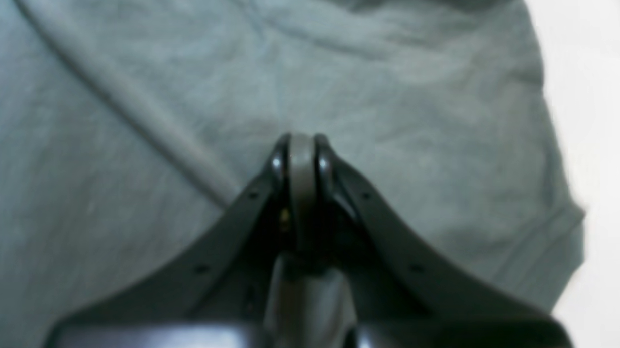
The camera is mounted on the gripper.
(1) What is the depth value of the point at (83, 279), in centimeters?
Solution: 12.3 cm.
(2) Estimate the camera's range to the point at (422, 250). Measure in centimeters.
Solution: 6.4 cm.
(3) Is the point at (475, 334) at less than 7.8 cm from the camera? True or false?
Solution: True.
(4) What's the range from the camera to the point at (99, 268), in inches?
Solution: 4.9 in.
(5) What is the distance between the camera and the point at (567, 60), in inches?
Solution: 7.6 in.
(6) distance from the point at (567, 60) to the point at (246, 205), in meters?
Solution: 0.250 m.
